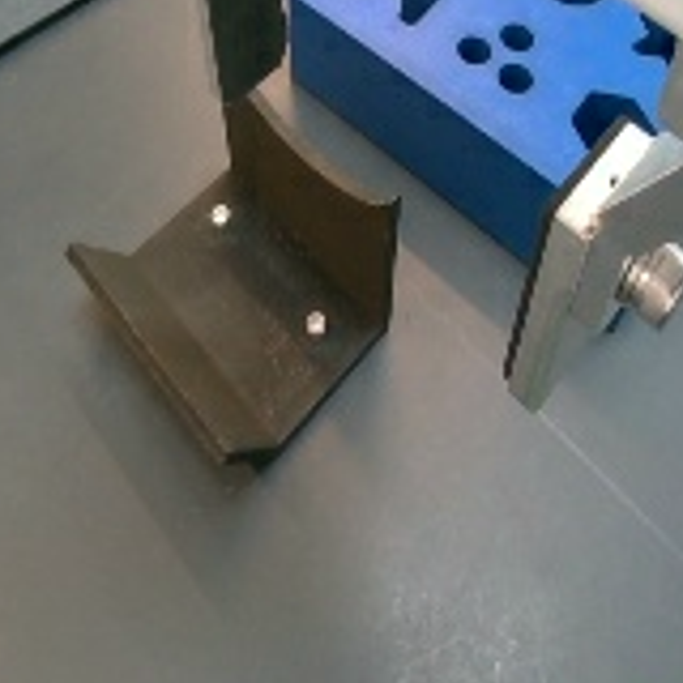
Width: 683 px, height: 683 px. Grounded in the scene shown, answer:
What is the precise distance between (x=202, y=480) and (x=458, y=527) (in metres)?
0.119

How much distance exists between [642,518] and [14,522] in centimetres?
28.6

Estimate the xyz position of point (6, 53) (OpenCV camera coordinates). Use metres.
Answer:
(-0.222, -0.144, 0.438)

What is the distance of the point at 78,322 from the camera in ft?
1.141

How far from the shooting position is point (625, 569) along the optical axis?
0.293 metres

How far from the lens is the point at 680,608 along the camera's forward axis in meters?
0.286

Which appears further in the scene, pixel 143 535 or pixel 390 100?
pixel 390 100

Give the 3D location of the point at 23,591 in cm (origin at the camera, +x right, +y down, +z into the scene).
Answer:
(-13.8, 8.1, 29.0)

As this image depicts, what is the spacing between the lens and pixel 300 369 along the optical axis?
0.328 meters

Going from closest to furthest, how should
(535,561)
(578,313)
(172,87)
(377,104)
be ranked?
(578,313), (535,561), (377,104), (172,87)

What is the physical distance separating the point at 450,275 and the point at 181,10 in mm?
241

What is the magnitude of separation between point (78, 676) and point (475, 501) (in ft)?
0.589

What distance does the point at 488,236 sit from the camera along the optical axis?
1.219 ft

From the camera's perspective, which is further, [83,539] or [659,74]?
[659,74]

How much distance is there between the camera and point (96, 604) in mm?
287

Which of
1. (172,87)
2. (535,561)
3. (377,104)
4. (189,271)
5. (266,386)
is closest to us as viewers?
(535,561)

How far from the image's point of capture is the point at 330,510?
0.305m

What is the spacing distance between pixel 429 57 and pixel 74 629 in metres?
0.273

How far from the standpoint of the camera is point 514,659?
10.92 inches

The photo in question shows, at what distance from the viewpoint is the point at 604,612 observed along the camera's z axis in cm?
28.6

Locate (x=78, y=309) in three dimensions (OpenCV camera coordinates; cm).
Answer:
(-13.9, -1.3, 35.1)

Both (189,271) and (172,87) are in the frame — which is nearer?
(189,271)

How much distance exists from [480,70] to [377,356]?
0.425ft
